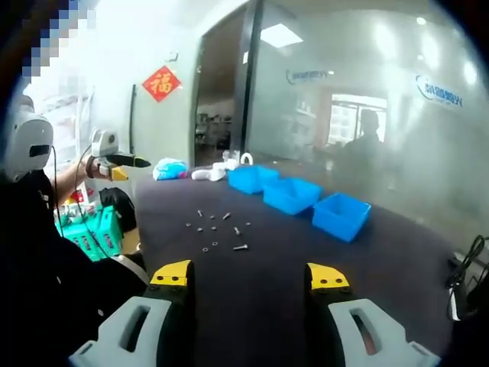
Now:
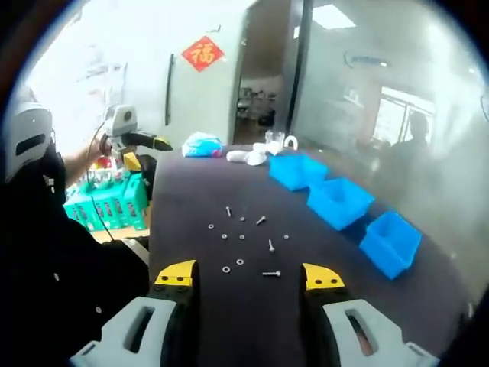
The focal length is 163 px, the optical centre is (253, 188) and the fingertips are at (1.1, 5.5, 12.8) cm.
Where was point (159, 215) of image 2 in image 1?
[145, 225]
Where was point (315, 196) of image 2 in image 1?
[269, 194]
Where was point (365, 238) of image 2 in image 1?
[315, 213]
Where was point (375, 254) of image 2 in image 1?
[328, 225]
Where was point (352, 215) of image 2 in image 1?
[305, 203]
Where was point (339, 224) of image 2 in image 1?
[293, 210]
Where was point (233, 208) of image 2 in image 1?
[203, 211]
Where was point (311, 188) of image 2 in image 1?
[265, 188]
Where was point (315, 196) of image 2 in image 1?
[269, 193]
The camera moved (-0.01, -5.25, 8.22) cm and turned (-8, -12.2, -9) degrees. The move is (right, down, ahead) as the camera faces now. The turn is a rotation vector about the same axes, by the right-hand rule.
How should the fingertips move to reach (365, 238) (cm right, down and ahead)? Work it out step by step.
Match in image 1: (315, 213)
Lens distortion: too large to triangulate
Depth ≈ 24.7 cm
Right of the camera ≈ 21.5 cm
Down from the camera ≈ 9.5 cm
From the fingertips = (right, down, depth) − fingertips = (21.5, 9.5, 24.7) − (1.1, 5.5, 12.8) = (20.4, 4.0, 11.9) cm
If I closed now, would that point be between the fingertips? no
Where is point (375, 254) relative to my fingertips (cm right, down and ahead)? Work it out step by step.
Match in image 1: (328, 225)
Lens distortion: too large to triangulate
Depth ≈ 22.2 cm
Right of the camera ≈ 22.9 cm
Down from the camera ≈ 12.4 cm
From the fingertips = (right, down, depth) − fingertips = (22.9, 12.4, 22.2) − (1.1, 5.5, 12.8) = (21.8, 6.9, 9.4) cm
If I closed now, would that point be between the fingertips? no
